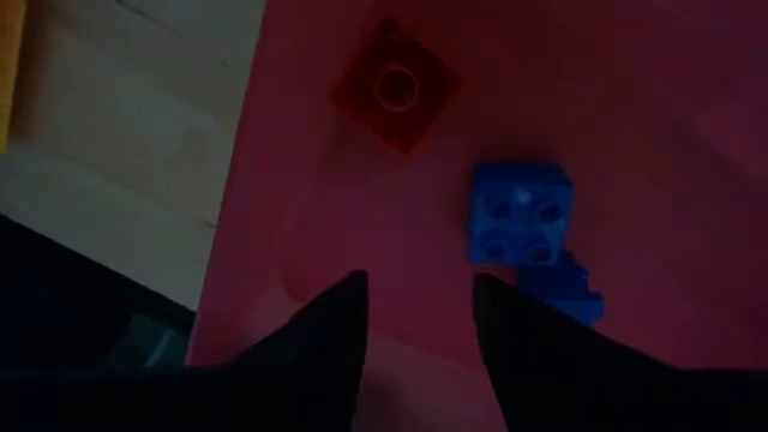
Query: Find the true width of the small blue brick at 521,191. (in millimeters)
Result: Approx. 31 mm
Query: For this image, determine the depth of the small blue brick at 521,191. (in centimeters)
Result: Approx. 12.8 cm
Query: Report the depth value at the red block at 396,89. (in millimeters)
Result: Approx. 117 mm
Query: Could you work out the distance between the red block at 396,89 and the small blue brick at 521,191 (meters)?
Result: Approx. 0.052 m
